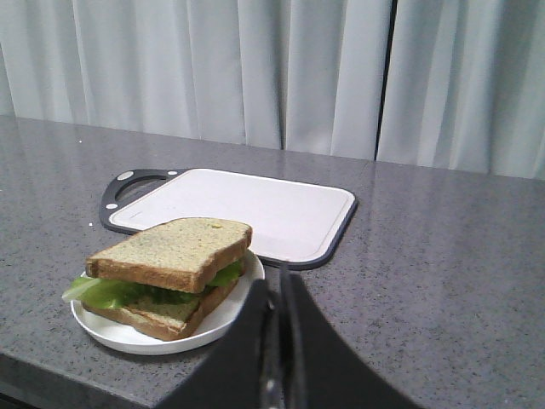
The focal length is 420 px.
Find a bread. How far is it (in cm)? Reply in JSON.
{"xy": [179, 255], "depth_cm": 36.4}
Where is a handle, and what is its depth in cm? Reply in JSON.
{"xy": [112, 202], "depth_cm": 61.9}
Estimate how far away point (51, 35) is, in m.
0.995
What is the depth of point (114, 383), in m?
0.327
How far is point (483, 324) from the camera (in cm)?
39.2
